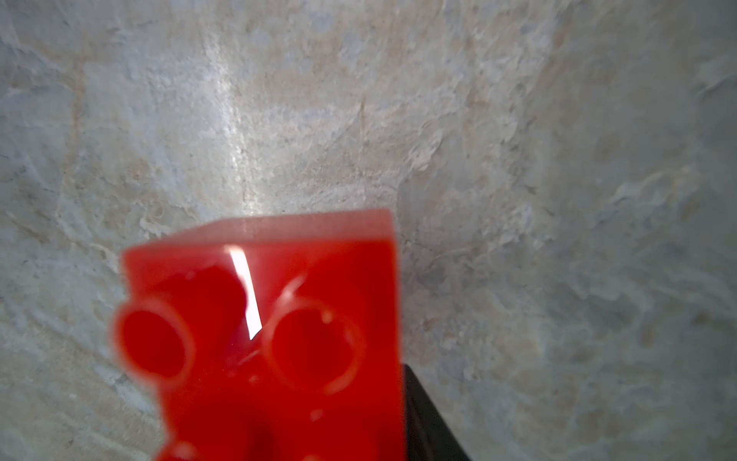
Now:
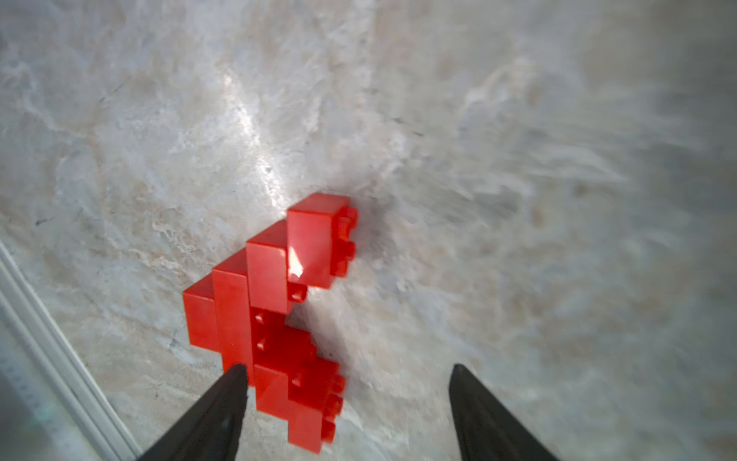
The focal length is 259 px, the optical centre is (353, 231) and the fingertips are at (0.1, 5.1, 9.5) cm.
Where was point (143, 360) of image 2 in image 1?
[65, 392]
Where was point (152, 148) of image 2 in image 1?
[175, 121]
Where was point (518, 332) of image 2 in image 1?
[583, 448]
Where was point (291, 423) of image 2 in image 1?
out of view
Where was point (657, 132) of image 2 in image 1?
out of view
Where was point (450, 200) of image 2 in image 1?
[559, 294]
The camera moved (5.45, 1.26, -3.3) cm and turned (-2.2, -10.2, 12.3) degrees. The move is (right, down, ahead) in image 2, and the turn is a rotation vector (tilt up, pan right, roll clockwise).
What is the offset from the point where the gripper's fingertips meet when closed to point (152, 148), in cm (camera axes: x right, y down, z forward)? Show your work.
Same point in image 1: (175, 121)
Lens distortion: small
Corrected for the turn = (175, 121) rotated by (2.2, 10.2, -12.3) degrees = (216, 154)
Parallax in x = 216 - 152 = 64 px
Pixels from centre = 216 - 353 = -137 px
Depth = (focal length × move right - pixels from centre × move ahead) / parallax = (259 × 5.45 - (-137) × (-3.3)) / 64 = (1411.55 - 452.1) / 64 = 959.45 / 64 = 15.0 cm
Right of the camera ≈ -11.6 cm
Down from the camera ≈ -4.4 cm
Offset = (right, down, depth) - fingertips = (-11.6, -4.4, 15.0) - (0.1, 5.1, 9.5) = (-11.7, -9.5, 5.5) cm
Between the fingers? no
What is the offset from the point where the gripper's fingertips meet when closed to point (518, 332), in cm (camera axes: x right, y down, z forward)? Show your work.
Same point in image 1: (583, 448)
Lens distortion: small
Corrected for the turn = (583, 448) rotated by (2.2, 10.2, -12.3) degrees = (725, 409)
Parallax in x = 725 - 518 = 207 px
Pixels from centre = 725 - 353 = 372 px
Depth = (focal length × move right - pixels from centre × move ahead) / parallax = (259 × 5.45 - 372 × (-3.3)) / 207 = (1411.55 - (-1227.6)) / 207 = 2639.15 / 207 = 12.7 cm
Right of the camera ≈ 8.1 cm
Down from the camera ≈ 4.7 cm
Offset = (right, down, depth) - fingertips = (8.1, 4.7, 12.7) - (0.1, 5.1, 9.5) = (8.0, -0.4, 3.2) cm
Between the fingers? no
